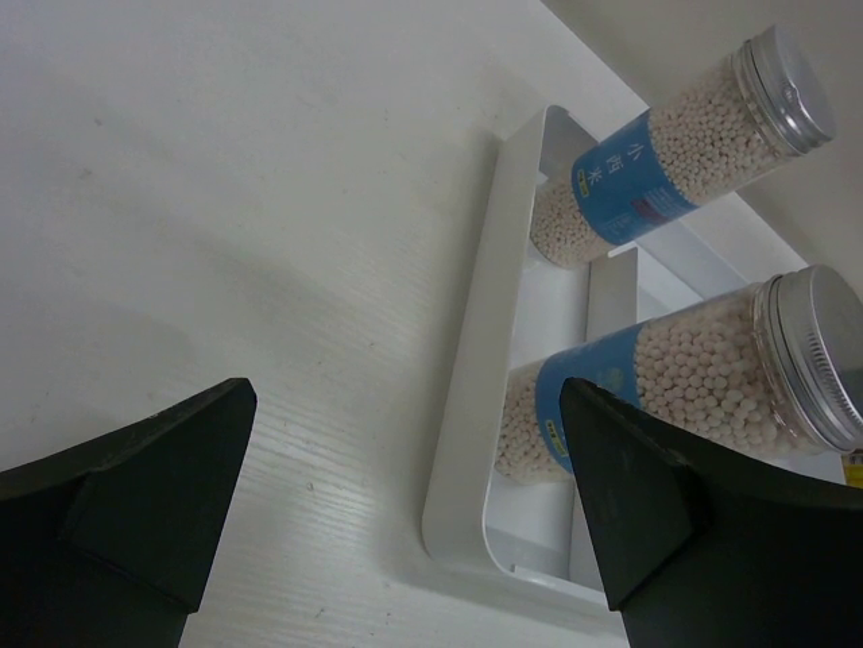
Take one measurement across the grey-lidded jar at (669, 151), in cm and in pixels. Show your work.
Actual size: about 5.5 cm
Opposite edges: (647, 111), (700, 205)
Size in pixels = sqrt((700 - 647)^2 + (205 - 111)^2) = 108 px
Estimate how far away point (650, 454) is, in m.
0.091
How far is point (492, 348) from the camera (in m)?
0.238
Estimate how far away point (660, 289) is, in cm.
40.3
